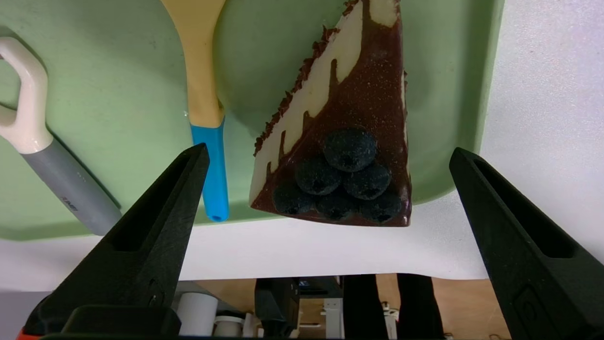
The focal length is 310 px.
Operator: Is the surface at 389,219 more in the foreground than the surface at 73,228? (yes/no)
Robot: Yes
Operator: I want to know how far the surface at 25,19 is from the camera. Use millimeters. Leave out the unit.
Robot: 123
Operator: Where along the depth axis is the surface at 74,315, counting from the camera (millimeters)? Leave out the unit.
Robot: 55
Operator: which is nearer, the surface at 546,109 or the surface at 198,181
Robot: surface at 198,181
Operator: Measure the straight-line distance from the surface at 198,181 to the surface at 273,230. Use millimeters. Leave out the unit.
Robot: 142
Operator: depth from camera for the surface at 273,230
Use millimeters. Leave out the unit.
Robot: 244
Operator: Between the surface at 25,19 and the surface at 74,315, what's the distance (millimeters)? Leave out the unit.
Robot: 129
